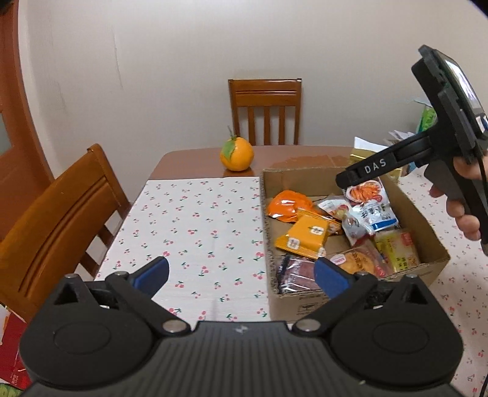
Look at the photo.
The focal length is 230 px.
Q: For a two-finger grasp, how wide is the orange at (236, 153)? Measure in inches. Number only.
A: 3.0
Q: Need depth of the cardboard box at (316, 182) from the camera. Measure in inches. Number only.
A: 16.5
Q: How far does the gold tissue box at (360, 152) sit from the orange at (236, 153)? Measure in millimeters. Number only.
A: 299
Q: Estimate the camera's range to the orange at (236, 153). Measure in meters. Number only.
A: 0.509
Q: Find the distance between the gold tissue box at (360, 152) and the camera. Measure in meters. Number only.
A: 0.486
